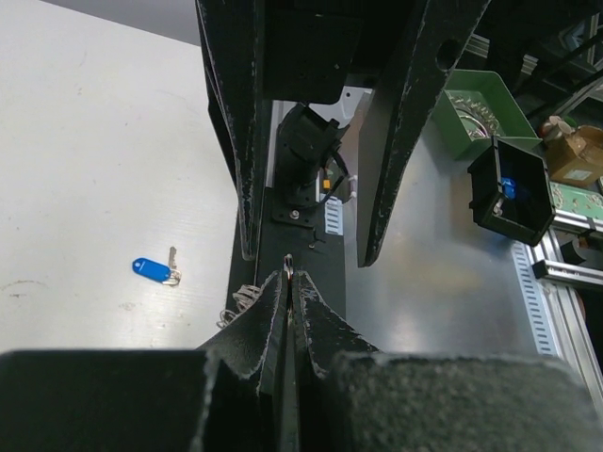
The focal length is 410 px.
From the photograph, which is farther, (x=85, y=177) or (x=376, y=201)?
(x=85, y=177)

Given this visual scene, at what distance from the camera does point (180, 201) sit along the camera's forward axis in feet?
1.881

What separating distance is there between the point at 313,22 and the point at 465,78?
890 mm

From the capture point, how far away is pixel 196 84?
69.3 centimetres

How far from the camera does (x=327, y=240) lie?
24.44 inches

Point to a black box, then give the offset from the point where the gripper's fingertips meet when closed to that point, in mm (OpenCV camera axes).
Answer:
(514,188), offset (431, -94, 671)

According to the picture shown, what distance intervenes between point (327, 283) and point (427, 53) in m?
0.477

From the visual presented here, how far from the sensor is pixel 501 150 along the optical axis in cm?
78.6

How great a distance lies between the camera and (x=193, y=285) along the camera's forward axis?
51.9 cm

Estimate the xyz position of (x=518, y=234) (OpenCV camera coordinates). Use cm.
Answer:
(38.4, 1.6, 72.2)

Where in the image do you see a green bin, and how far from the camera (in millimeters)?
(478,108), 920 millimeters

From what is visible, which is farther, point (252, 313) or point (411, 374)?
point (252, 313)

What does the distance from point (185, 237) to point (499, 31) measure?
2.350 meters

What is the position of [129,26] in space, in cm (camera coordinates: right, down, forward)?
(-31.8, -36.8, 74.8)

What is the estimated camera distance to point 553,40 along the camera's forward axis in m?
1.879

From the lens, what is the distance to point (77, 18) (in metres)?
0.682

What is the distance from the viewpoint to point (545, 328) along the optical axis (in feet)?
2.246

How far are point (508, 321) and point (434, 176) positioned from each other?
288 millimetres

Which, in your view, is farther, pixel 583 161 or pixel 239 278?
pixel 583 161
